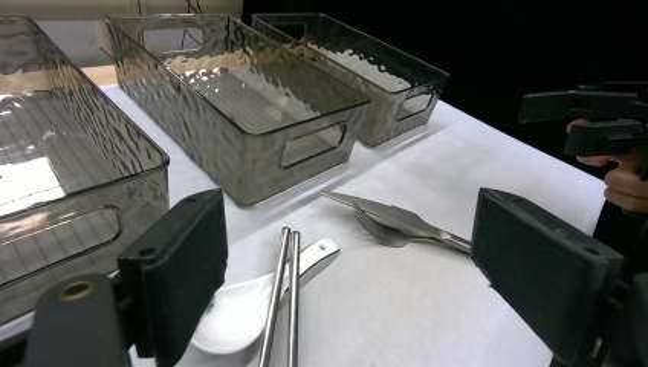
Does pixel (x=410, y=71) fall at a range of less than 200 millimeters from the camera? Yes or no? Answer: No
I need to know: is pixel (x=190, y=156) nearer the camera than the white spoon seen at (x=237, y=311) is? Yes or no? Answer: No
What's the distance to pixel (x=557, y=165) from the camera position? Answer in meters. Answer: Approx. 0.491 meters
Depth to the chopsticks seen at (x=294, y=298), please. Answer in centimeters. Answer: Approx. 22.2 centimeters
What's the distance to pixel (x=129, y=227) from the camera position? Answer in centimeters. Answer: Approx. 20.3 centimeters
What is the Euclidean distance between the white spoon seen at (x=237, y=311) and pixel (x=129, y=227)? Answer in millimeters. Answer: Approx. 86 millimeters
